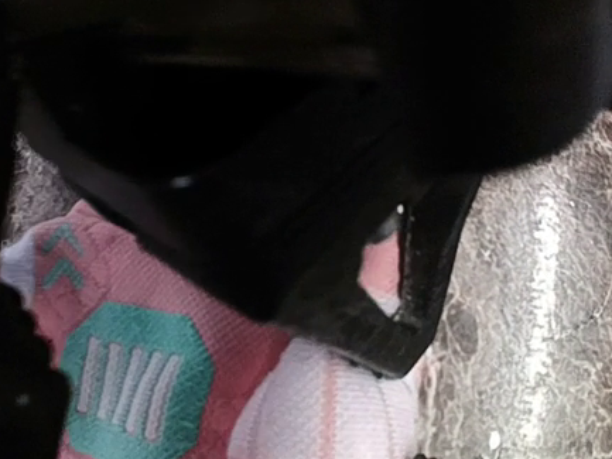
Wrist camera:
1. How far away does pixel [526, 199] sit from the point where this was shot? Give it in centimetres.
14 cm
2. Tell me the distance from the camera to pixel [260, 449]. Give it in centimetres.
9 cm
3. How far is pixel [115, 245] from pixel [486, 448]? Give it in centimetres.
12 cm
4. distance from camera to pixel [115, 245]? Give it in centimetres.
14 cm
5. Say the depth of pixel [560, 315]. Give it in centimetres.
13 cm
6. need distance pixel [560, 315] to pixel [317, 295]
Give it in centimetres.
10 cm
